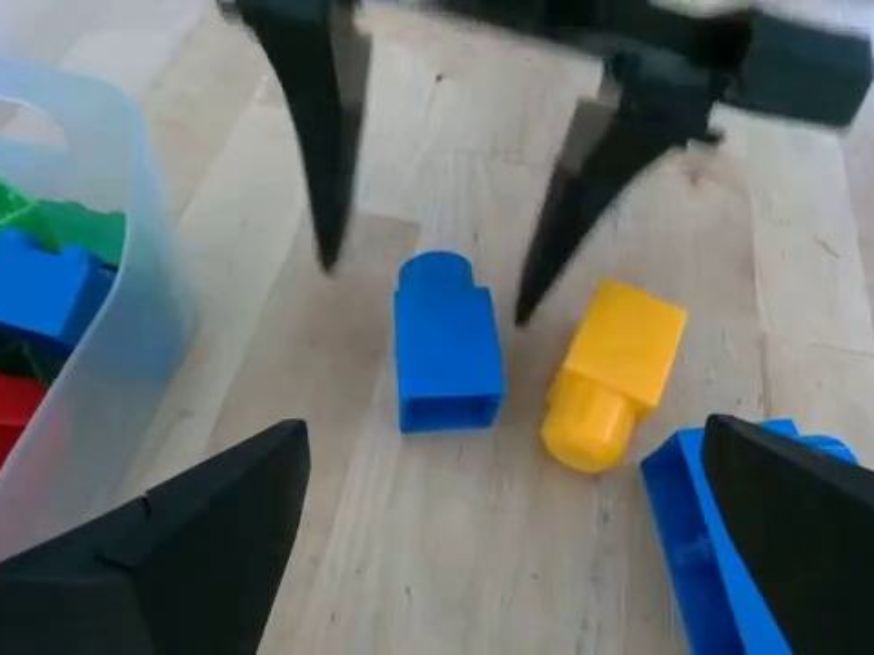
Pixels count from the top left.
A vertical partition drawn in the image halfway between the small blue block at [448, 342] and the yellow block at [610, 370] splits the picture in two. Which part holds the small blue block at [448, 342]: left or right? left
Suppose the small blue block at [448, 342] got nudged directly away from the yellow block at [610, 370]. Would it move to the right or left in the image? left
